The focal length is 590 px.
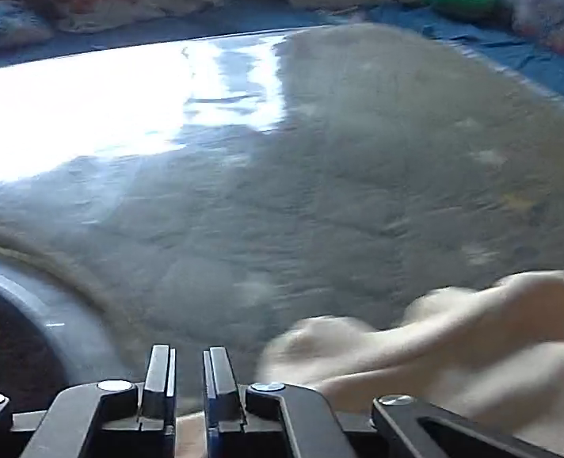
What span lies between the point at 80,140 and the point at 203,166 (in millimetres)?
84

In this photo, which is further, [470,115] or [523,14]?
[523,14]

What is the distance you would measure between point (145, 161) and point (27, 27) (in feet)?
4.124

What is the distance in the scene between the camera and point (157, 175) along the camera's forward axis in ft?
1.109

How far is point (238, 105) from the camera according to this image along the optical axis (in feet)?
1.405

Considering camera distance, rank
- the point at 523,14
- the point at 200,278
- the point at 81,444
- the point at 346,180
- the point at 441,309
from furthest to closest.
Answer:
the point at 523,14, the point at 346,180, the point at 200,278, the point at 441,309, the point at 81,444

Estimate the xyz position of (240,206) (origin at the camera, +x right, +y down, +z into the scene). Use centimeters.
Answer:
(-2.3, -1.2, 32.3)

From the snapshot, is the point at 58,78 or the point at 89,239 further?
the point at 58,78

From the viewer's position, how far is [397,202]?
346mm

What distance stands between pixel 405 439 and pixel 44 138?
0.336m

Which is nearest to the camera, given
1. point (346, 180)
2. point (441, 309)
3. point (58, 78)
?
point (441, 309)

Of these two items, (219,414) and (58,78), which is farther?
(58,78)

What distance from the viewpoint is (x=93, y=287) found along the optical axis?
255 mm

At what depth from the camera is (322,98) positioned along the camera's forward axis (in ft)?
1.507

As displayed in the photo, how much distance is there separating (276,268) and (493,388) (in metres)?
0.121

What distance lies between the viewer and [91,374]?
0.719ft

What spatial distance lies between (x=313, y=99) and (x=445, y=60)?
213mm

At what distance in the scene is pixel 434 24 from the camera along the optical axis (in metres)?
1.859

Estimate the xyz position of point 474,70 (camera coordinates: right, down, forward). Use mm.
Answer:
(205, -163, 580)

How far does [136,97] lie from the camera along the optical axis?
424mm

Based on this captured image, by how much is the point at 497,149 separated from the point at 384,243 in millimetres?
178

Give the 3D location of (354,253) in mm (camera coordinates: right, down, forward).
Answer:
(37, 13, 300)

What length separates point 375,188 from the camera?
0.356 m
